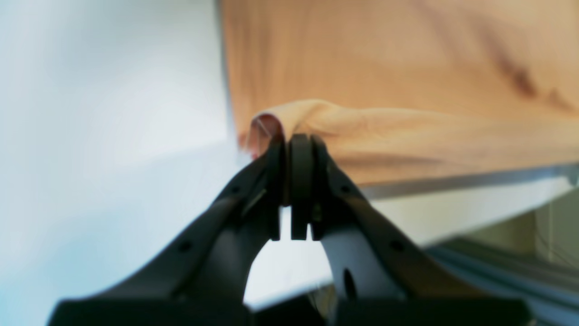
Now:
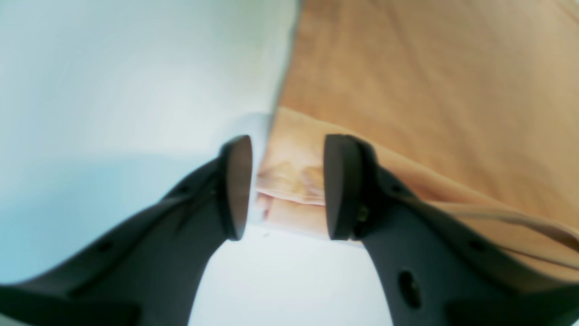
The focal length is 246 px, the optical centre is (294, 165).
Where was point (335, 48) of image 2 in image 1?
out of view
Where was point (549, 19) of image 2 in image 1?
out of view
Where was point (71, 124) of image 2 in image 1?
out of view
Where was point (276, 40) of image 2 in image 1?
out of view
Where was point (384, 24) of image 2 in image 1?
out of view
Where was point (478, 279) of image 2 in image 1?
on the gripper
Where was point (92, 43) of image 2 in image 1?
out of view
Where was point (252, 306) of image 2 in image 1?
[110, 79]
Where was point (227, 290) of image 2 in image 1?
[74, 62]
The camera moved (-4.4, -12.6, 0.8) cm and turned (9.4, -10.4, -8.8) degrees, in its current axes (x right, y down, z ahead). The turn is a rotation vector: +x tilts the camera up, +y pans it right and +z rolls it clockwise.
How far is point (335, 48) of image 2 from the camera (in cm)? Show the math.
Same point in image 1: out of view, so can't triangulate
Depth: about 18.2 cm
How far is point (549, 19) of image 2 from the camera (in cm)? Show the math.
Same point in image 1: out of view, so can't triangulate
Depth: about 22.6 cm
